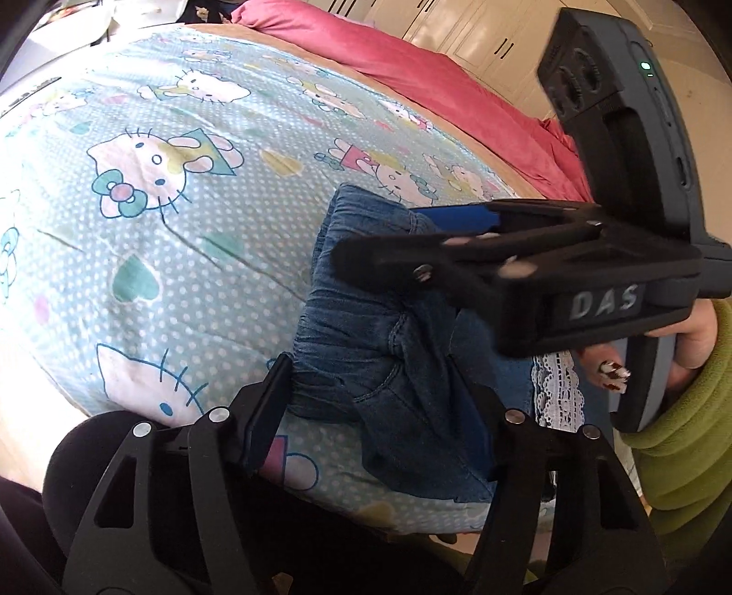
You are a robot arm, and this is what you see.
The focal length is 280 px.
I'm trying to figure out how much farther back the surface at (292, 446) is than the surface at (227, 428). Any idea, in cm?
3.8 cm
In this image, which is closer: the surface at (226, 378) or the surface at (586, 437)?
the surface at (586, 437)
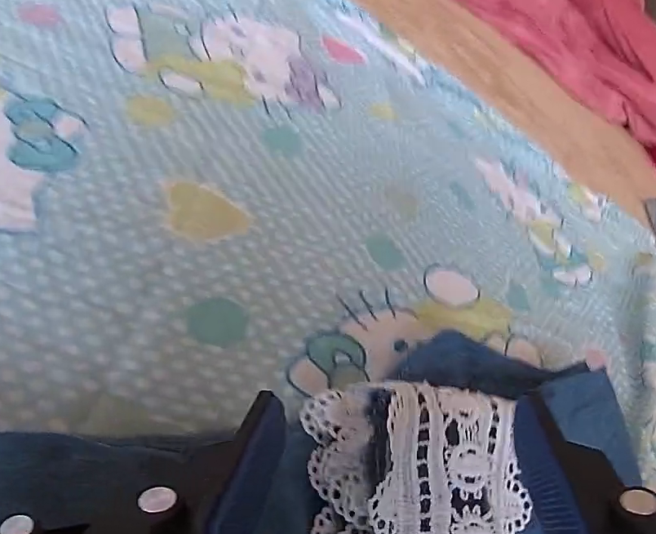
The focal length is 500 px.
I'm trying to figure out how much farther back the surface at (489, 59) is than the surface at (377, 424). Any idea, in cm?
40.8 cm
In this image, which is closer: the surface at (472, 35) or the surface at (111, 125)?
the surface at (111, 125)
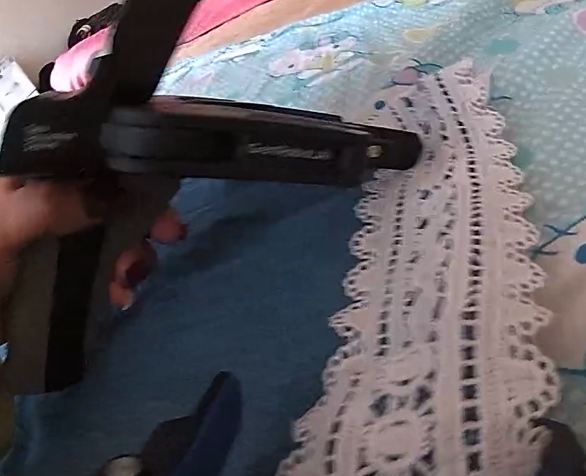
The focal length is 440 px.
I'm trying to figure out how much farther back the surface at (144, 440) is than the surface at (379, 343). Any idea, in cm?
2.8 cm
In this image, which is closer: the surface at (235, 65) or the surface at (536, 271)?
the surface at (536, 271)
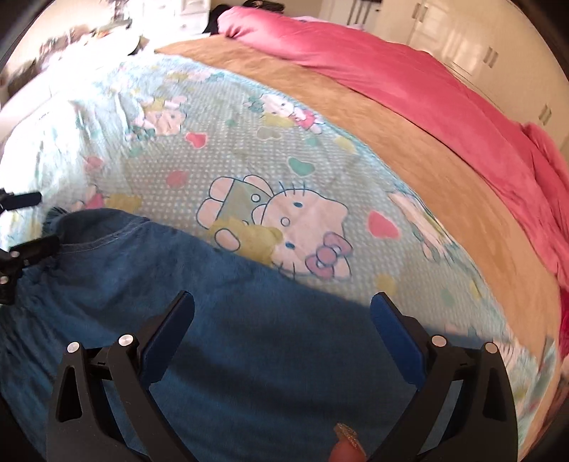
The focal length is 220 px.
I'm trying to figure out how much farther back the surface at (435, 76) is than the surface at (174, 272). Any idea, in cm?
19.9 cm
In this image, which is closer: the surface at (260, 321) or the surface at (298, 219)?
the surface at (260, 321)
